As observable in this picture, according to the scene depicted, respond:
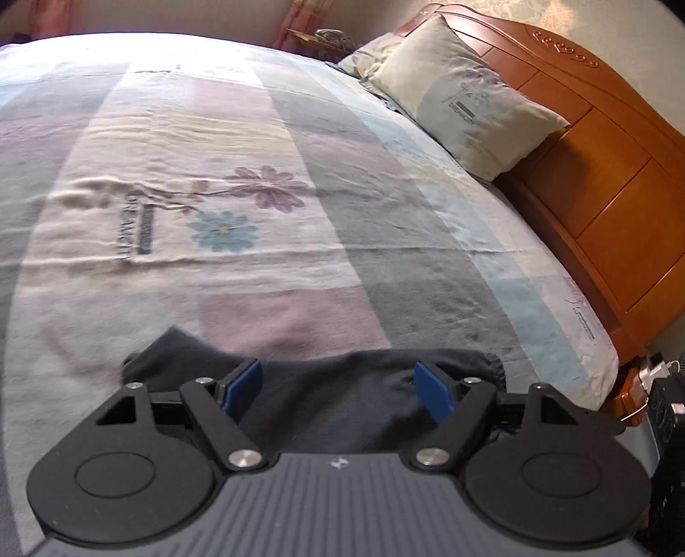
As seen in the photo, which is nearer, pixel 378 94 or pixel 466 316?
pixel 466 316

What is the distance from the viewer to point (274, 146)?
0.46 metres

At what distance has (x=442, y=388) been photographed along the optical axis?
12.2cm

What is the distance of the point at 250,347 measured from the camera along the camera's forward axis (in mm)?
244

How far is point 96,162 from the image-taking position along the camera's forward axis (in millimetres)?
284

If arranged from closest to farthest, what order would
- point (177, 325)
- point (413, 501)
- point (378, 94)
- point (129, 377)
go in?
point (413, 501), point (129, 377), point (177, 325), point (378, 94)

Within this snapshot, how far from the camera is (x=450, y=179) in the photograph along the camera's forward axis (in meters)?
0.72

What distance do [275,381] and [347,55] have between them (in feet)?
6.06

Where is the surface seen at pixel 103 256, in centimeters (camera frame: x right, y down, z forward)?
(-20.9, -3.0, 22.8)

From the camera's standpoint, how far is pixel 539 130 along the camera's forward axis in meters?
0.70

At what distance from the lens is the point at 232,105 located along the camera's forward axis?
1.679 feet

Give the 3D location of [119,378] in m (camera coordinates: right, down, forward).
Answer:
(-0.154, 0.062, 0.180)

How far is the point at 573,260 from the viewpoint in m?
0.72

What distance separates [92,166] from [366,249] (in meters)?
0.36

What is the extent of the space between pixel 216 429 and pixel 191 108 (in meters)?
0.56

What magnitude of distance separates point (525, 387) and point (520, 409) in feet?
1.14

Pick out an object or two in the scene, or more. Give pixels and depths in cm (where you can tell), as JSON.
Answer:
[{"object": "pillow", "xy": [467, 107], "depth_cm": 78.0}, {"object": "garment", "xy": [334, 411], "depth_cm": 21.4}, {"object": "wooden headboard", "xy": [608, 180]}, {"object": "patchwork bedspread", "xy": [266, 240], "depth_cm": 33.1}]

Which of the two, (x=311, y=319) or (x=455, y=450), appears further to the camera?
(x=311, y=319)
